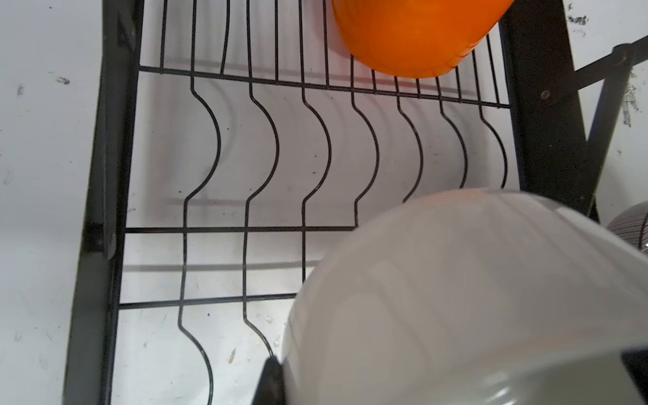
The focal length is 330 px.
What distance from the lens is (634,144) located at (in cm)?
35.0

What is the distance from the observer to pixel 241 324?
0.200 metres

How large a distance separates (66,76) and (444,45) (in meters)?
0.241

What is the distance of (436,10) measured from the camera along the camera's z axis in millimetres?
188

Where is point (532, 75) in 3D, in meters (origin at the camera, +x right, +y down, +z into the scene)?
(0.153, -0.089, 0.255)

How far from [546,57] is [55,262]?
13.64 inches

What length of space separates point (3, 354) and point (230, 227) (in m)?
0.135

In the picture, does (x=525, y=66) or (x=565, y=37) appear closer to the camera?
(x=565, y=37)

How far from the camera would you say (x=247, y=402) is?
199 mm

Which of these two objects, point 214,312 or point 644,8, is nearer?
point 214,312

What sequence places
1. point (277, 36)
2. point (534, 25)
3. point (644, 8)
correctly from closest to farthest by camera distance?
point (277, 36)
point (534, 25)
point (644, 8)

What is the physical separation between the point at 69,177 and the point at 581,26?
1.552 feet

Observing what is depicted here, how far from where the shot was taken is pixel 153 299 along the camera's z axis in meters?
0.189

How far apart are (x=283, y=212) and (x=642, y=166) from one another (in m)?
0.366

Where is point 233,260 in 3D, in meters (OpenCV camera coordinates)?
(-0.057, 0.033, 0.201)

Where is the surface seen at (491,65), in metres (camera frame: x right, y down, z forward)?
(0.134, -0.104, 0.274)

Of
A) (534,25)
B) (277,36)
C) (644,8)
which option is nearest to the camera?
(277,36)

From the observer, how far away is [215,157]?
0.202 m

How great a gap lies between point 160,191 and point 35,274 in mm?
79

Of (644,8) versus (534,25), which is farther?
(644,8)

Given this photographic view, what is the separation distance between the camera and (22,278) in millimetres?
170

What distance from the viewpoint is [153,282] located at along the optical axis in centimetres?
18.9

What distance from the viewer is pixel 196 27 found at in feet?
0.677
